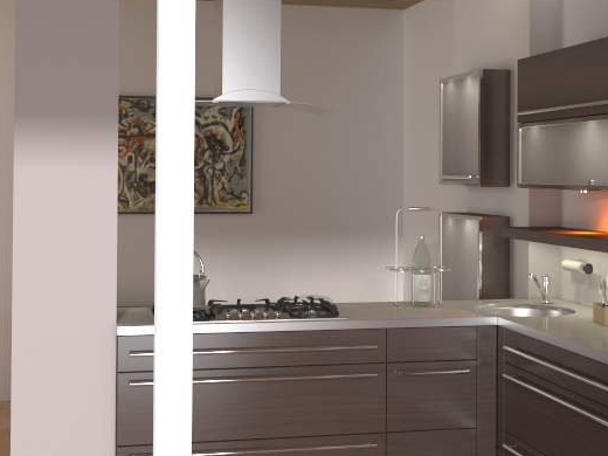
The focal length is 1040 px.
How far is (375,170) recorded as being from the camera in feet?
24.3

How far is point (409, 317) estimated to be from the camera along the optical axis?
4403mm

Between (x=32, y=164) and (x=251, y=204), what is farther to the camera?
(x=251, y=204)

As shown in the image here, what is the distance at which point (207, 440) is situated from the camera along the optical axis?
4192mm

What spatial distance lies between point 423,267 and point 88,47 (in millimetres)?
1780

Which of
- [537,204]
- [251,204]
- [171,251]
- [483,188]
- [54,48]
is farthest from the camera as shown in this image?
[251,204]

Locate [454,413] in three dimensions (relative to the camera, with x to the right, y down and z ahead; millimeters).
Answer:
(632, 776, 4415)

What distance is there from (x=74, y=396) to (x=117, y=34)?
56.9 inches

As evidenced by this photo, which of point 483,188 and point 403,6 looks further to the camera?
point 403,6

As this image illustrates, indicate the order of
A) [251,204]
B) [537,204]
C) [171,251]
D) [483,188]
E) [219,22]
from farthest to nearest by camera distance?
1. [251,204]
2. [483,188]
3. [537,204]
4. [219,22]
5. [171,251]

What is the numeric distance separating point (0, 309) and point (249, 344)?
3.24 meters

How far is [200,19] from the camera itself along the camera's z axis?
23.3 feet

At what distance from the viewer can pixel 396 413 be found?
14.3 ft

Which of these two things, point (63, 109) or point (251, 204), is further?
point (251, 204)

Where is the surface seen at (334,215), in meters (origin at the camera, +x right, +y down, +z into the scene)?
(0.22, -0.09, 7.37)

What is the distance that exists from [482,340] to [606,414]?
36.7 inches

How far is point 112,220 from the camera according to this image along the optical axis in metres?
4.14

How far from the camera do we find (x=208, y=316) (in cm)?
428

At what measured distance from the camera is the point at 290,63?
7244 millimetres

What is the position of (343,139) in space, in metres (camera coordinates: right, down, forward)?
(0.28, -0.63, 7.36)

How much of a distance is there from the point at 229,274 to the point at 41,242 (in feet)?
10.5

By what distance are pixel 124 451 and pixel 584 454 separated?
1740mm

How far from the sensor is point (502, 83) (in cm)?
524
